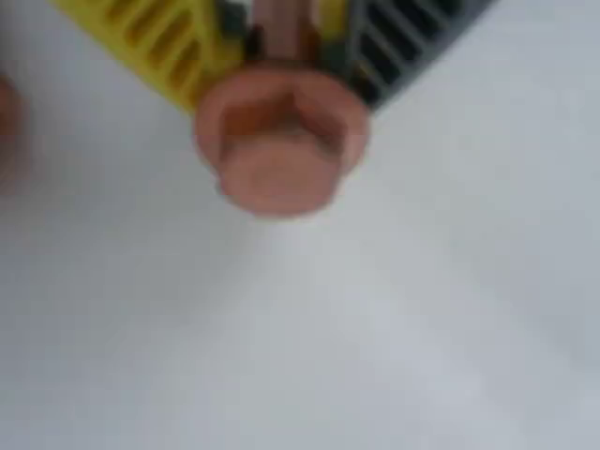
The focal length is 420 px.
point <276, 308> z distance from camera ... 17.9 centimeters
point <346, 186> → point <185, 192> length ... 6.2 centimeters
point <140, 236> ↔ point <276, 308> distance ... 6.2 centimeters
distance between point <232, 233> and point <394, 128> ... 7.4 centimeters
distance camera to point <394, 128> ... 15.6 centimeters
